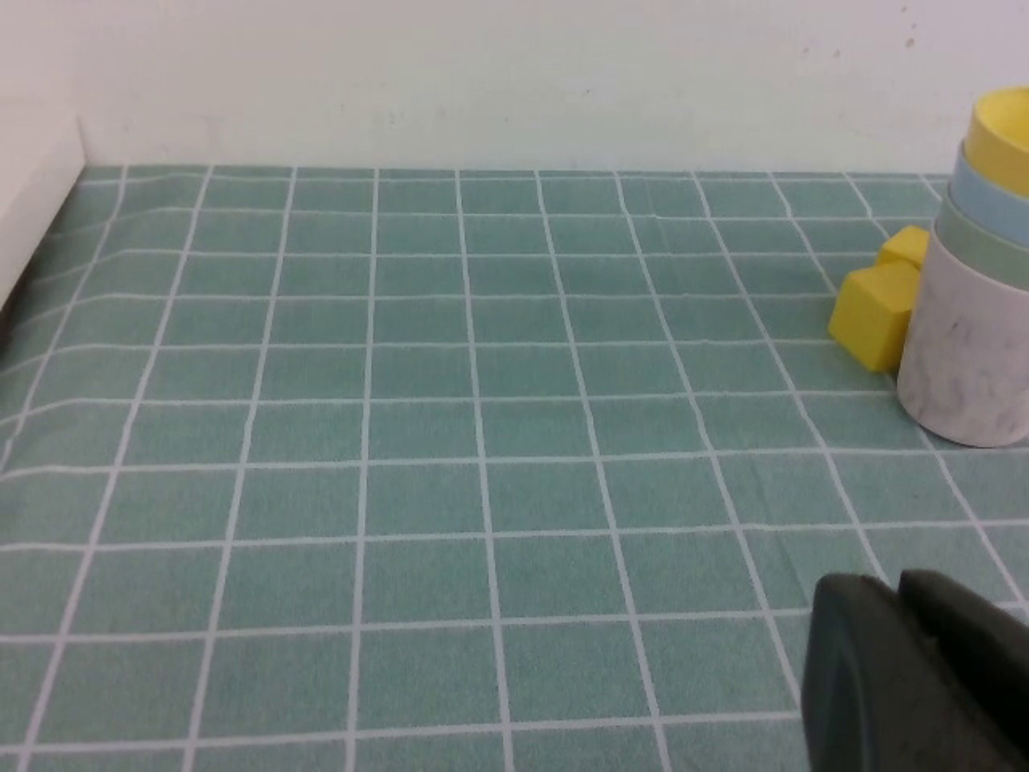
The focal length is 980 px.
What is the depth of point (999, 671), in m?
0.091
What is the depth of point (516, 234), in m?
0.565
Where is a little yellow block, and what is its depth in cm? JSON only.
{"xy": [870, 320], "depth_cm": 46.8}
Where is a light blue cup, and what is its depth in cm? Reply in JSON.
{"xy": [984, 201], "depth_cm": 37.1}
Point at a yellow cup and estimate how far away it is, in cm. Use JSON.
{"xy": [999, 132], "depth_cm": 37.7}
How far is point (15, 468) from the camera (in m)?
0.392
